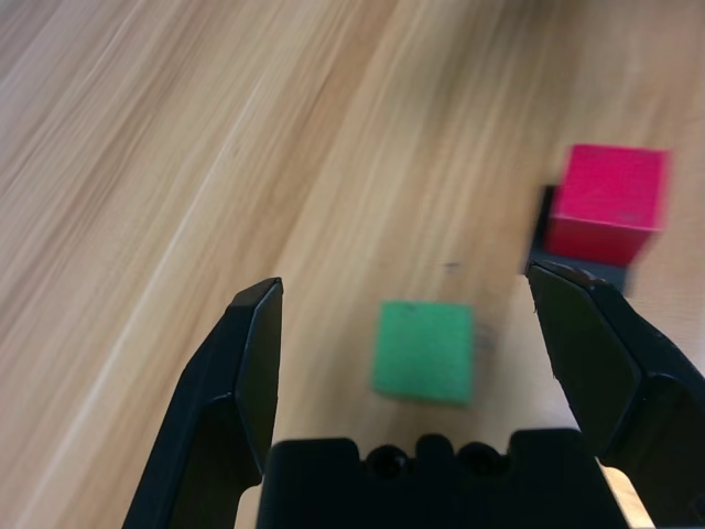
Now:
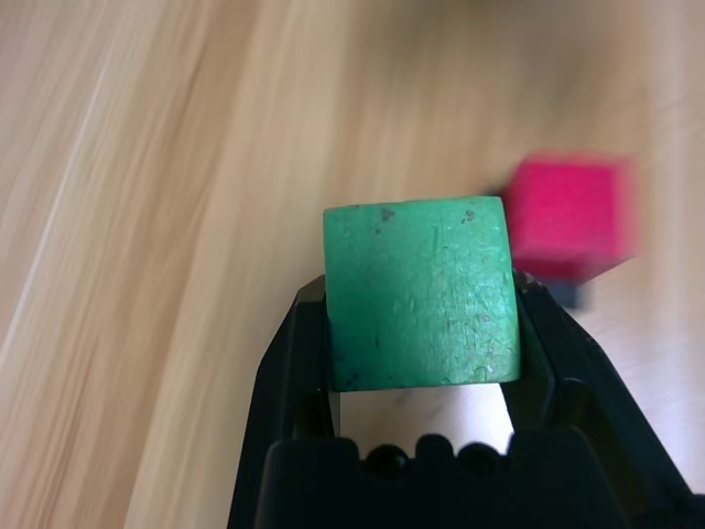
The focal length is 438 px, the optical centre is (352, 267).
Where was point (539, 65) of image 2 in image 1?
[619, 84]
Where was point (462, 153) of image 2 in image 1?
[533, 155]
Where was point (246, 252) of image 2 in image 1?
[338, 220]
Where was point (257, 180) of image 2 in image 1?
[356, 166]
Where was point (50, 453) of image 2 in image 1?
[171, 346]
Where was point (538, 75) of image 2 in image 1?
[617, 92]
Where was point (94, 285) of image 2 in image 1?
[223, 233]
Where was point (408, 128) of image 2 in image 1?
[488, 133]
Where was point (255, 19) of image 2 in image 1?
[376, 48]
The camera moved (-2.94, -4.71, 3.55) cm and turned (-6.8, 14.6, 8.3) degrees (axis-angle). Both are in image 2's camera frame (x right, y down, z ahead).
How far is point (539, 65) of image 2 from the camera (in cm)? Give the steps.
In image 1: (619, 84)
Lens distortion: small
Without the rotation = (619, 84) rotated by (6.8, -14.6, -8.3) degrees = (465, 15)
Disparity in x = 465 - 539 = -74 px
Pixels from centre = 465 - 352 = 113 px
Depth = (focal length * move right - pixels from centre * move ahead) / disparity = (438 * (-2.94) - 113 * 3.55) / (-74) = (-1287.72 - 401.15) / (-74) = -1688.87 / (-74) = 22.8 cm
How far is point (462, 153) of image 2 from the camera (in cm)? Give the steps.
In image 1: (533, 155)
Lens distortion: small
Without the rotation = (533, 155) rotated by (6.8, -14.6, -8.3) degrees = (396, 90)
Disparity in x = 396 - 462 = -66 px
Pixels from centre = 396 - 352 = 44 px
Depth = (focal length * move right - pixels from centre * move ahead) / disparity = (438 * (-2.94) - 44 * 3.55) / (-66) = (-1287.72 - 156.2) / (-66) = -1443.92 / (-66) = 21.9 cm
